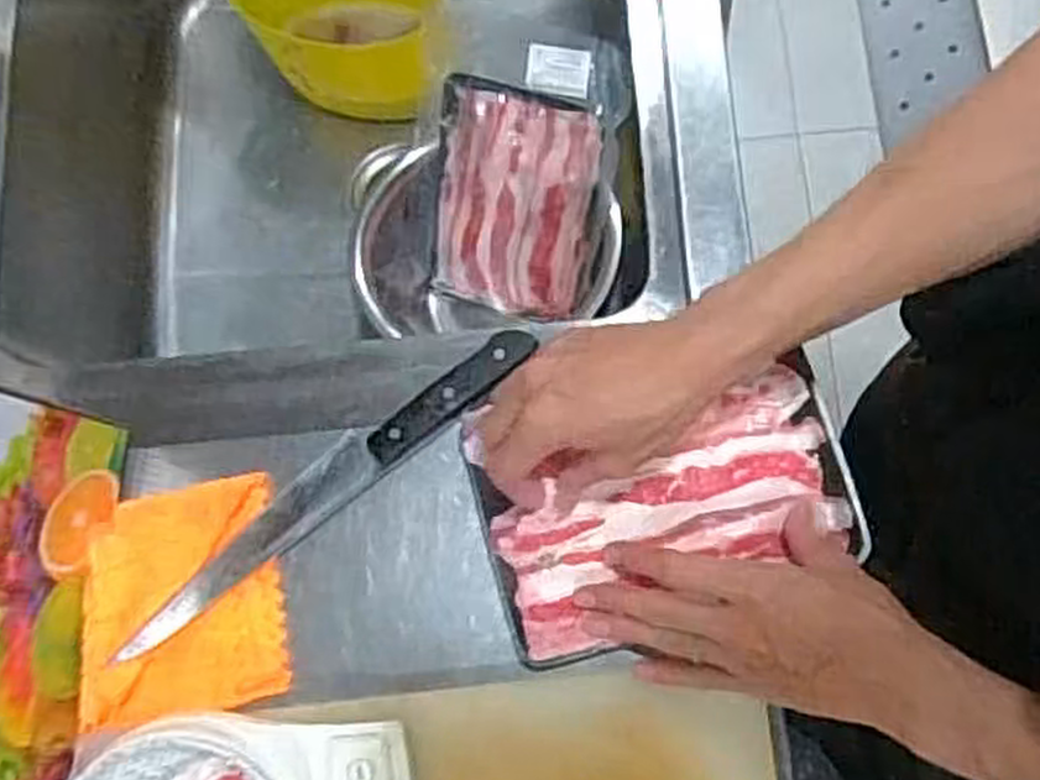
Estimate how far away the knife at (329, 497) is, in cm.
58.3
